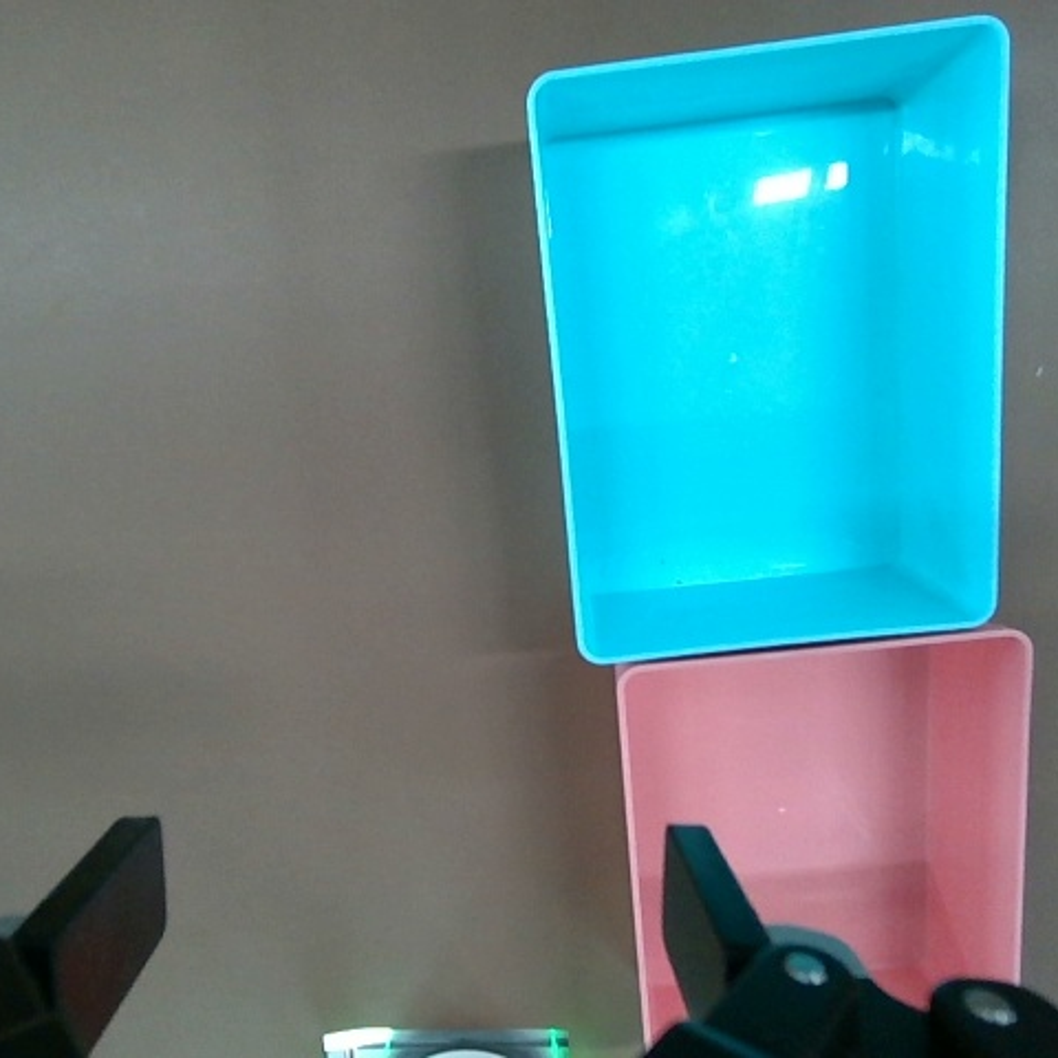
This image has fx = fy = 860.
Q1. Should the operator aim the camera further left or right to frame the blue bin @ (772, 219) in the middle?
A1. right

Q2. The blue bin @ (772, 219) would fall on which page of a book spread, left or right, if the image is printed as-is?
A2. right

